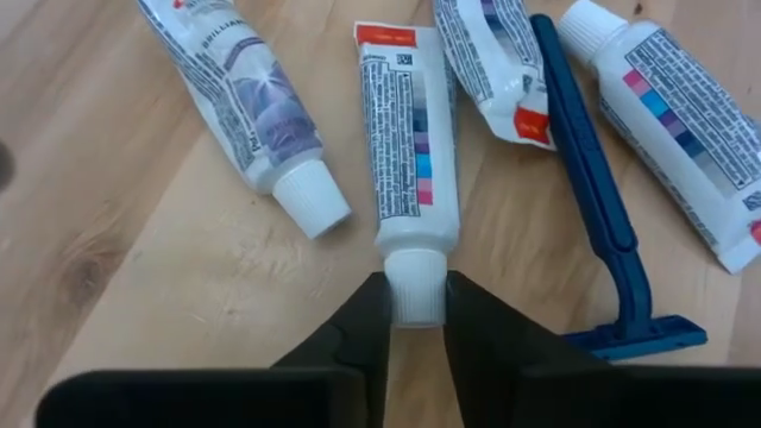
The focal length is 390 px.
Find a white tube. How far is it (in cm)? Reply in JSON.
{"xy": [263, 126], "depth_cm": 11.2}
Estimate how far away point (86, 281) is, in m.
0.12
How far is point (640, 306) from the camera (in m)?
0.11
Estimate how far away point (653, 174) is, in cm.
13.5
